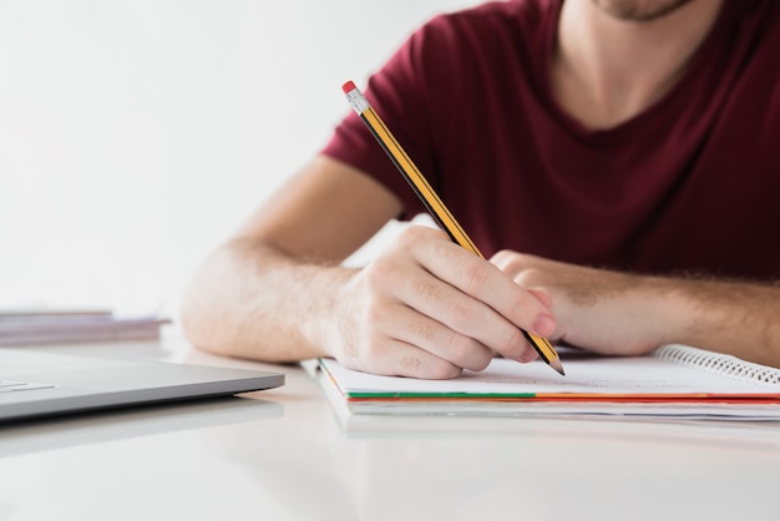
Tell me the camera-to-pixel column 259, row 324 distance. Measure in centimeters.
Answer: 79.1cm
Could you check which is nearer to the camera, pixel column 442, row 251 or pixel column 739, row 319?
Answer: pixel column 442, row 251
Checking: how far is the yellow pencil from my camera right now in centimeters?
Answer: 62.6cm
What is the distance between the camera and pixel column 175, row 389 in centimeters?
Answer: 60.5cm
